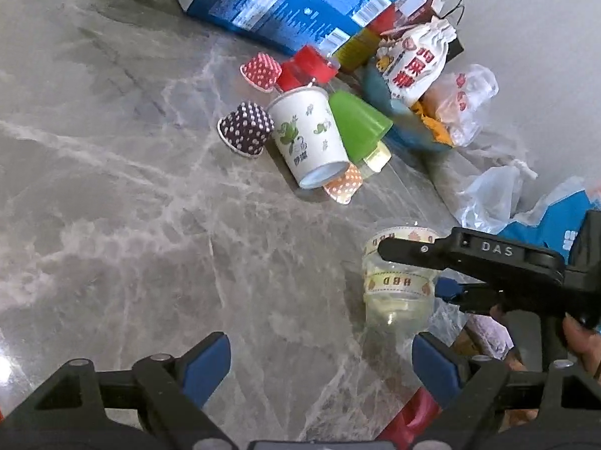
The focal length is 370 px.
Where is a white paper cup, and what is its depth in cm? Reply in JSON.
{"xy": [305, 134], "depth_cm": 32.2}
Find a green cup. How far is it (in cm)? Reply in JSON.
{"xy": [364, 125], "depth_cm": 44.3}
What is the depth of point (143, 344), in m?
0.167
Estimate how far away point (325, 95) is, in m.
0.344
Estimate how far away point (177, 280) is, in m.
0.203
